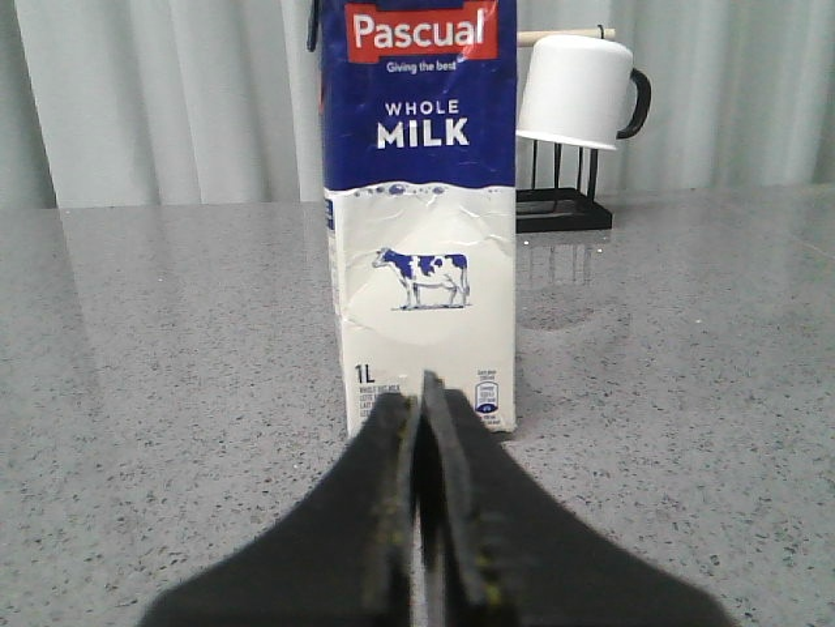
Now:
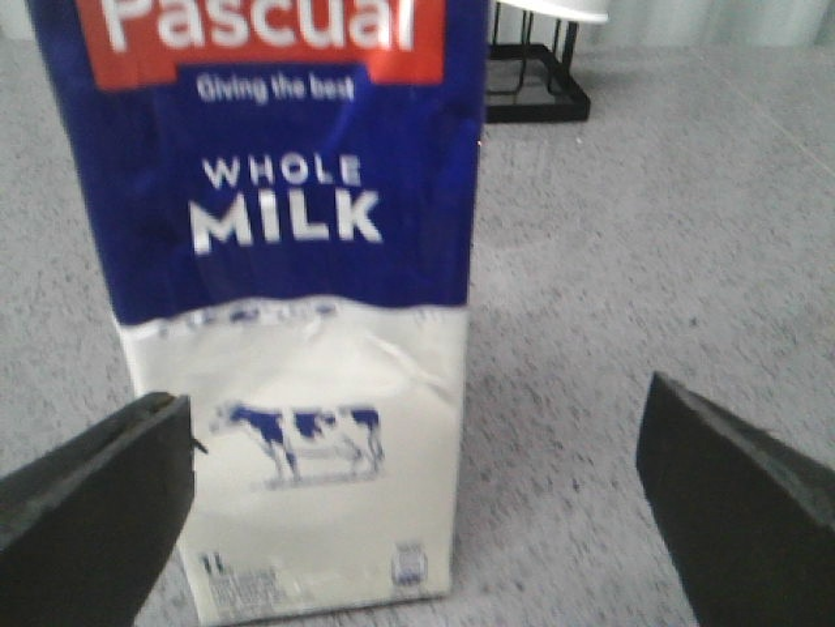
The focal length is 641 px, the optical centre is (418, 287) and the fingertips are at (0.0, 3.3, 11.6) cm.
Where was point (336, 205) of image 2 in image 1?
[446, 126]
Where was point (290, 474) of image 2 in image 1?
[415, 301]
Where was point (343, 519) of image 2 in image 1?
[445, 338]
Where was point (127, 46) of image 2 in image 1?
[361, 46]
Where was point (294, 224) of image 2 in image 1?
[424, 137]
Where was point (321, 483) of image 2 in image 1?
[433, 308]
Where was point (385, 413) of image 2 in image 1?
[470, 259]
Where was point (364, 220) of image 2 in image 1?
[459, 133]
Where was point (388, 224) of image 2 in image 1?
[471, 134]
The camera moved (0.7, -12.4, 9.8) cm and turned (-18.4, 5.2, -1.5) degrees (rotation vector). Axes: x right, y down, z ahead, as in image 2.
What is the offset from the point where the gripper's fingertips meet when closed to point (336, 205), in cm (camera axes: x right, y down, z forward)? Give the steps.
Match in image 1: (446, 126)
Lens distortion: small
Corrected for the turn = (446, 126) rotated by (18.4, -5.2, 1.5) degrees = (395, -121)
Shift in y = -121 - 205 = -326 px
Pixels from centre = -121 - 287 = -408 px
Depth = (focal length × move down - pixels from centre × move ahead) / shift = (641 × (-12.4) - (-408) × 9.8) / (-326) = (-7948.4 - (-3998.4)) / (-326) = -3950 / (-326) = 12.1 cm
Right of the camera = (x - centre x) × depth / focal length = (336 - 418) × 12.1 / 641 = -1.5 cm
Down from the camera = (y - centre y) × depth / focal length = (205 - 287) × 12.1 / 641 = -1.5 cm
From the fingertips = (right, down, depth) - fingertips = (-1.5, -1.5, 12.1) - (0.0, 3.3, 11.6) = (-1.5, -4.8, 0.5) cm
Between the fingers? no
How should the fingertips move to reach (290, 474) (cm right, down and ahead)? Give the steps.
Match in image 1: (415, 301)
Lens distortion: small
Corrected for the turn = (415, 301) rotated by (18.4, -5.2, 1.5) degrees = (357, 88)
Shift in y = 88 - 474 = -386 px
Pixels from centre = 88 - 287 = -199 px
Depth = (focal length × move down - pixels from centre × move ahead) / shift = (641 × (-12.4) - (-199) × 9.8) / (-386) = (-7948.4 - (-1950.2)) / (-386) = -5998.2 / (-386) = 15.5 cm
Right of the camera = (x - centre x) × depth / focal length = (290 - 418) × 15.5 / 641 = -3.1 cm
Down from the camera = (y - centre y) × depth / focal length = (474 - 287) × 15.5 / 641 = 4.5 cm
From the fingertips = (right, down, depth) - fingertips = (-3.1, 4.5, 15.5) - (0.0, 3.3, 11.6) = (-3.1, 1.2, 3.9) cm
Between the fingers? no
